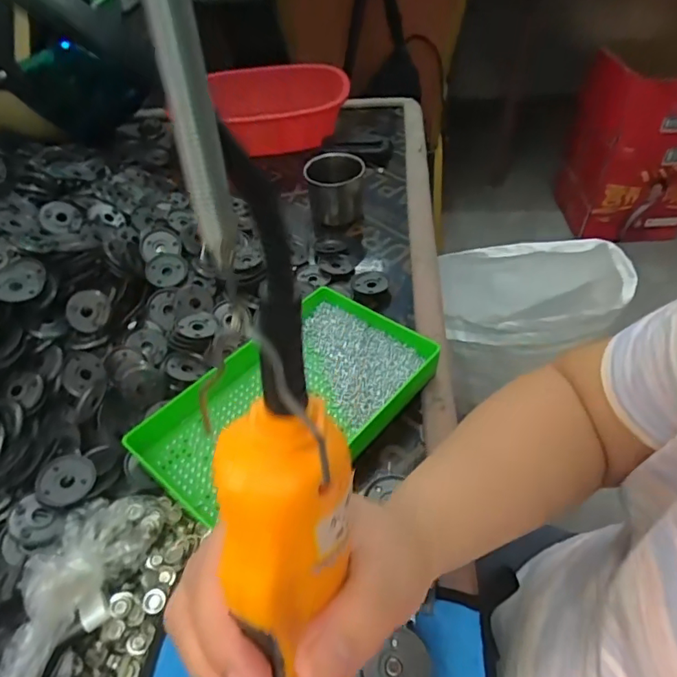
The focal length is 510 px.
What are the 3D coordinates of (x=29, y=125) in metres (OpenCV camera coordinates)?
(-0.481, -0.331, 0.794)

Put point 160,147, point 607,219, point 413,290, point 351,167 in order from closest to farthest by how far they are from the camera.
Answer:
point 413,290 < point 351,167 < point 160,147 < point 607,219

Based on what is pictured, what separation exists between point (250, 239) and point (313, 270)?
94mm

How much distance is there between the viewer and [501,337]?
0.761 m

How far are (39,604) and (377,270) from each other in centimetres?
43.2

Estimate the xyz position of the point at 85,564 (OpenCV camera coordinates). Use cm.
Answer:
(-16.4, 14.7, 33.1)

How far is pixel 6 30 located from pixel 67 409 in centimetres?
56.0

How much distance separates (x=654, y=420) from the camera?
0.890ft

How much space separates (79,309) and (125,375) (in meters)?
0.084

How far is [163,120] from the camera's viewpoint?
3.058 ft

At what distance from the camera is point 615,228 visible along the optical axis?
198.2cm

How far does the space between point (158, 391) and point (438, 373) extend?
0.259m

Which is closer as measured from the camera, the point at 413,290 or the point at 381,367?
the point at 381,367

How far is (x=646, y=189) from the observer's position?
73.42 inches

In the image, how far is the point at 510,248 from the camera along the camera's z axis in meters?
0.796

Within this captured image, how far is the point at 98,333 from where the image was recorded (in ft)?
1.591

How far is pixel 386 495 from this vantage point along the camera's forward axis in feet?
1.251

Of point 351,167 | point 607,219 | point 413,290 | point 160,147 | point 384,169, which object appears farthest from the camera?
point 607,219

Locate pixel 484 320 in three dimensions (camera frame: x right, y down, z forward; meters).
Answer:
(0.257, -0.032, 0.896)

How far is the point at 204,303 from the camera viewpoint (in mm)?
533

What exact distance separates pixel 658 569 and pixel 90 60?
1.033 metres

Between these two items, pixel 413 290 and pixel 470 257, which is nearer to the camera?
pixel 413 290

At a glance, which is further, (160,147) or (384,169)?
(160,147)
